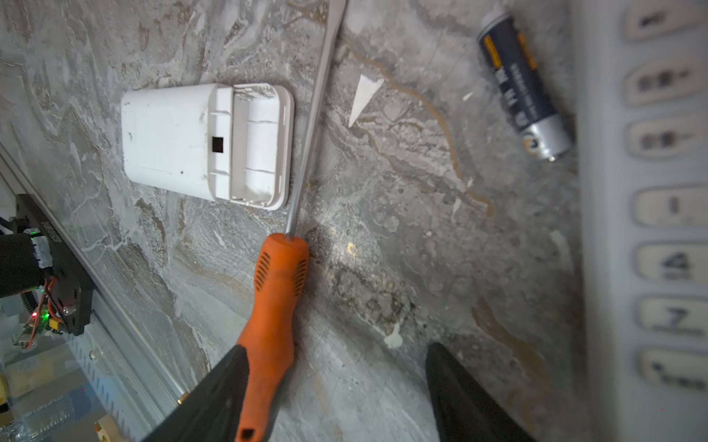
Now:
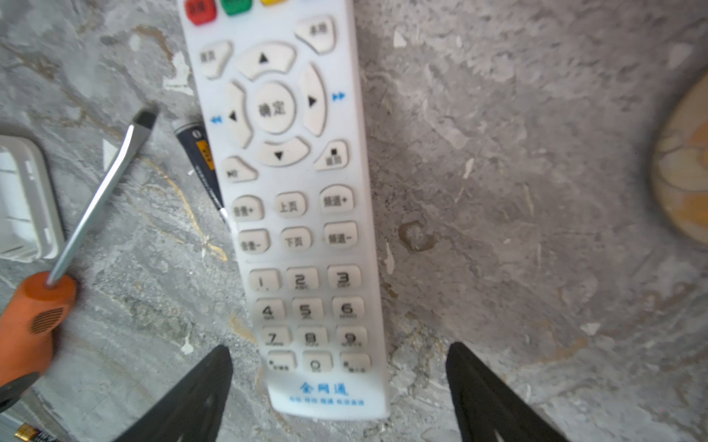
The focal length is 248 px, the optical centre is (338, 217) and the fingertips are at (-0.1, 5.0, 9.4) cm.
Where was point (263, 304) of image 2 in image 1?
[667, 250]
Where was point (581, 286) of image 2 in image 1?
out of view
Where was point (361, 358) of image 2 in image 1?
out of view
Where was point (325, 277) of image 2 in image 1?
out of view
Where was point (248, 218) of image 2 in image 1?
[670, 92]
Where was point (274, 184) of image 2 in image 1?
out of view
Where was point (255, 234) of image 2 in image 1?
[682, 118]
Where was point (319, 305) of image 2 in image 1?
out of view
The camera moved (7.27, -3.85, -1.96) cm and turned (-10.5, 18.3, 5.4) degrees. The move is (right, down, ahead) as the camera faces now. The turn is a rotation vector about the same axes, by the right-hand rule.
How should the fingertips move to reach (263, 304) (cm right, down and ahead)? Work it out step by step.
Match in image 1: (667, 250)
Lens distortion: small
Without the rotation = (667, 250) rotated by (10.5, -18.3, -5.4) degrees = (510, 182)
Shift in x = 510 - 263 = 247 px
Pixels from centre = 510 - 338 = 172 px
Depth = (focal length * move right - pixels from centre * move ahead) / shift = (248 * 7.27 - 172 * (-1.96)) / 247 = (1802.96 - (-337.12)) / 247 = 2140.08 / 247 = 8.7 cm
Right of the camera: about -2.6 cm
Down from the camera: about 2.8 cm
From the fingertips = (right, down, depth) - fingertips = (-2.6, 2.8, 8.7) - (-0.1, 5.0, 9.4) = (-2.5, -2.2, -0.7) cm
Between the fingers? no
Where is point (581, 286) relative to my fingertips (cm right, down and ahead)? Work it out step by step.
Match in image 1: out of view, so can't triangulate
Estimated depth: about 9.0 cm
Right of the camera = (x - centre x) * depth / focal length = (581 - 338) * 9.0 / 248 = 8.8 cm
Down from the camera = (y - centre y) * depth / focal length = (286 - 217) * 9.0 / 248 = 2.5 cm
From the fingertips = (right, down, depth) - fingertips = (8.8, 2.5, 9.0) - (-0.1, 5.0, 9.4) = (8.9, -2.5, -0.4) cm
Between the fingers? no
